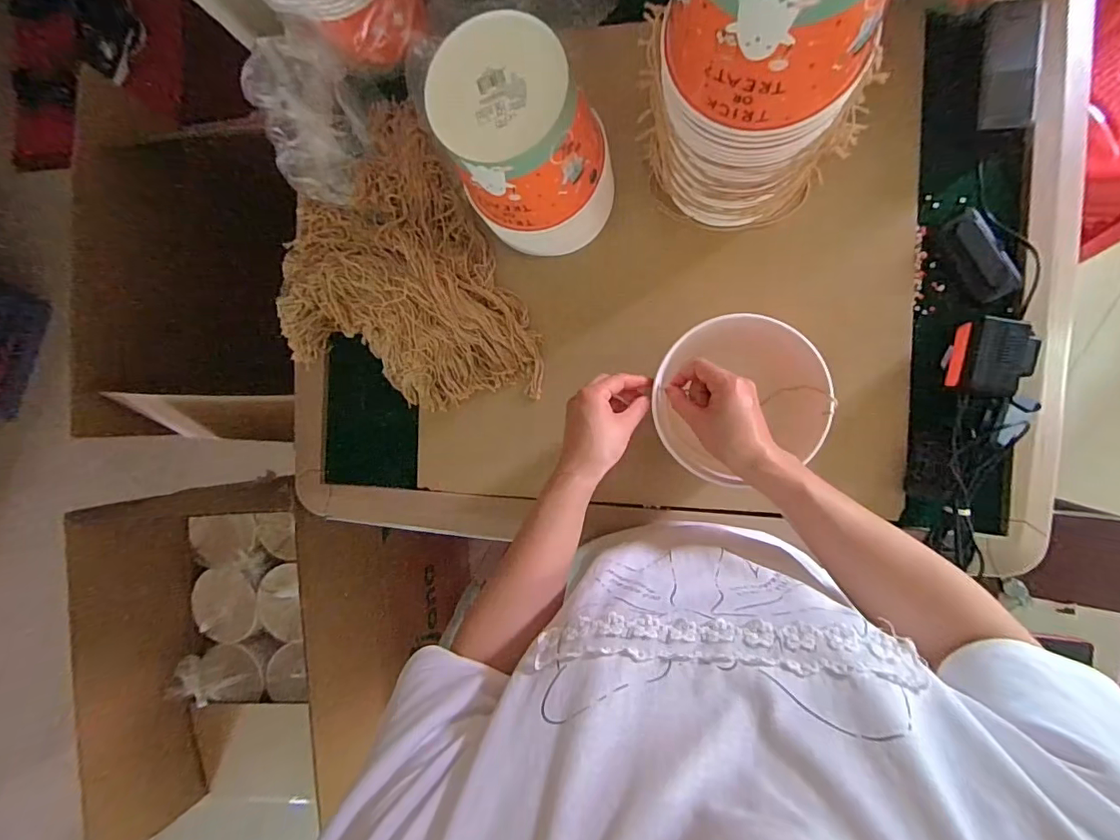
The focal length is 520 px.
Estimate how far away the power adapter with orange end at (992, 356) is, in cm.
54.1
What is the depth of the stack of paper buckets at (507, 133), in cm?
54.1
